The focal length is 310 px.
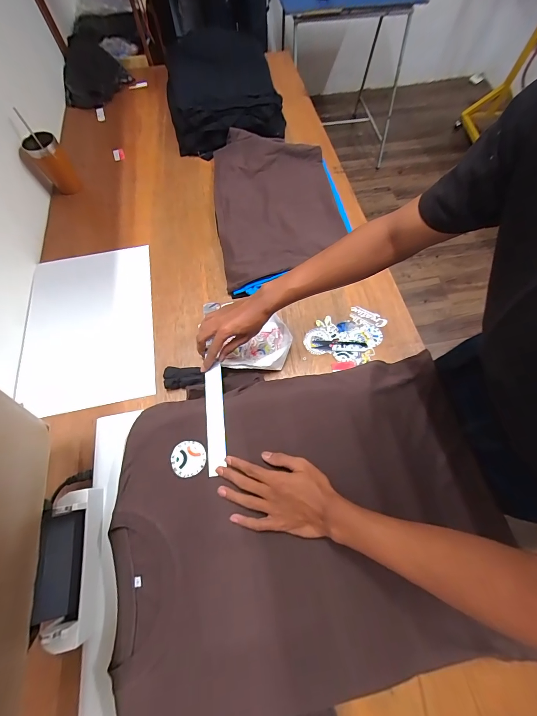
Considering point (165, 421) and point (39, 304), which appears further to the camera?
point (39, 304)

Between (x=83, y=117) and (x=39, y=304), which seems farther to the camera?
(x=83, y=117)

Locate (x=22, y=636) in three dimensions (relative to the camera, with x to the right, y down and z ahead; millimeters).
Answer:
(-295, 331, 405)

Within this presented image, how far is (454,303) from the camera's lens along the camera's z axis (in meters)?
1.636

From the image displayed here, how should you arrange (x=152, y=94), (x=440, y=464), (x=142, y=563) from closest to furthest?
(x=142, y=563) < (x=440, y=464) < (x=152, y=94)

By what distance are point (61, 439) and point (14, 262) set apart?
19.03 inches

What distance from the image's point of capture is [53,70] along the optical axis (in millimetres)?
913

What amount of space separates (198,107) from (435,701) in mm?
1359

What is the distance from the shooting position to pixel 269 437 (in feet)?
1.783

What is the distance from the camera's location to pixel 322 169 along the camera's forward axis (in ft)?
2.927

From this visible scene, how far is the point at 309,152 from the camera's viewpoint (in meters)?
0.890

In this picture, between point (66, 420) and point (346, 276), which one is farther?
point (66, 420)

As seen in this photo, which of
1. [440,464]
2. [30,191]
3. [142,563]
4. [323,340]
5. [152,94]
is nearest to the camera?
[142,563]

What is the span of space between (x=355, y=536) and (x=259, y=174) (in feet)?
2.978

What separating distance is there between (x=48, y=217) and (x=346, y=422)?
3.263 ft

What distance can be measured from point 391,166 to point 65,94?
6.337 feet

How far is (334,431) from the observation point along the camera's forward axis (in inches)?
21.59

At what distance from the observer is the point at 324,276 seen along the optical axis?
1.612 feet

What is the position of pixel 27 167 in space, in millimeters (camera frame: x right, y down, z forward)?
(-642, -514, 769)

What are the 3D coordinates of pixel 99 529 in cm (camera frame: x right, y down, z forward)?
(-26.7, 26.7, 51.5)

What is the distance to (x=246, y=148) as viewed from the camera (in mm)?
880

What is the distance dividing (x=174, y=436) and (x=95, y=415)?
24.3 centimetres

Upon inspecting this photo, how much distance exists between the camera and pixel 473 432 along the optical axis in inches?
22.33
